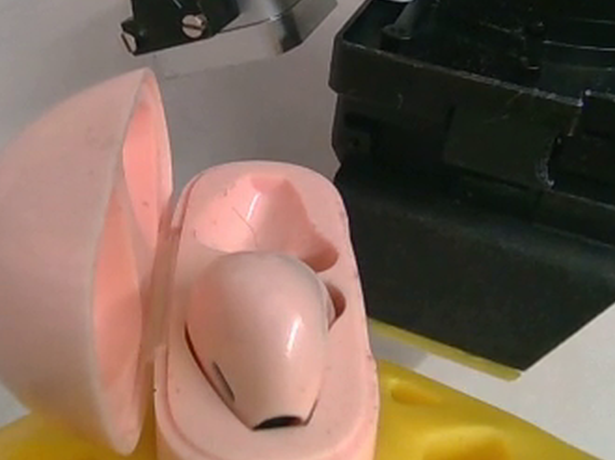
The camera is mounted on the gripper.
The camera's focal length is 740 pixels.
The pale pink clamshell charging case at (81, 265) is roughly 4.2 cm across.
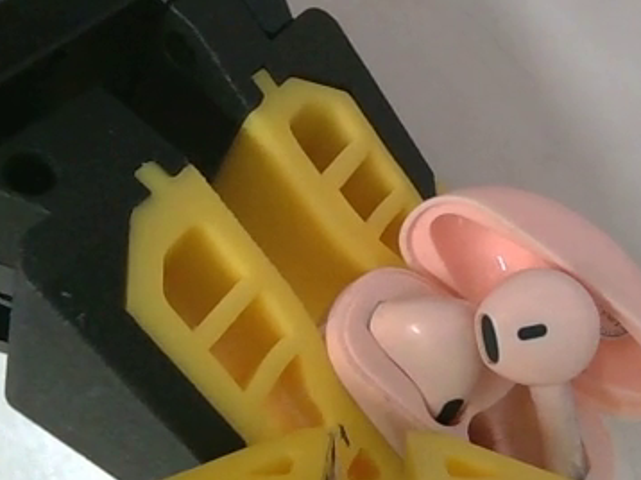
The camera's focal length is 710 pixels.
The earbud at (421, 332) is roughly 1.6 cm across.
